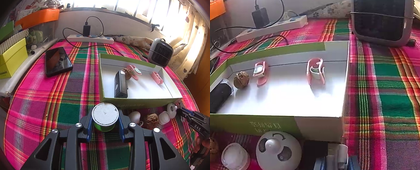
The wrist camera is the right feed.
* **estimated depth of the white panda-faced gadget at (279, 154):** 0.11 m
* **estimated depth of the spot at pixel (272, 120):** 0.13 m
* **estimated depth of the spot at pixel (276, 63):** 0.27 m
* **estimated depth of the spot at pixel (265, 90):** 0.22 m
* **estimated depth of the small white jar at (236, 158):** 0.12 m
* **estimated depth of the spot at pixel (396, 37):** 0.25 m
